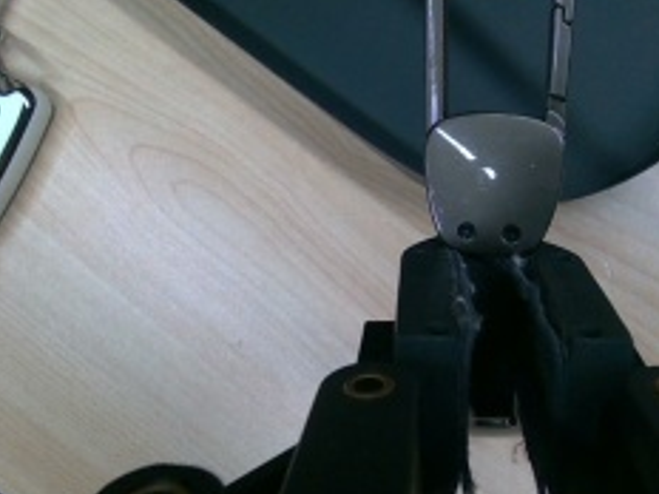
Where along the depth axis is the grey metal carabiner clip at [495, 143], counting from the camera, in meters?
Approx. 0.097 m.
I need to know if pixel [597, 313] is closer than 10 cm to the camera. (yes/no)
Yes.
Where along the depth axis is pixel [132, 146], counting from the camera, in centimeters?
Approx. 25.3 cm.
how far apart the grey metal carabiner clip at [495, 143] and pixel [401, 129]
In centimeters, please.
Approx. 13.8 cm.
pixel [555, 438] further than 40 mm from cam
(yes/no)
Yes.
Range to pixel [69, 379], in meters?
Approx. 0.256 m.
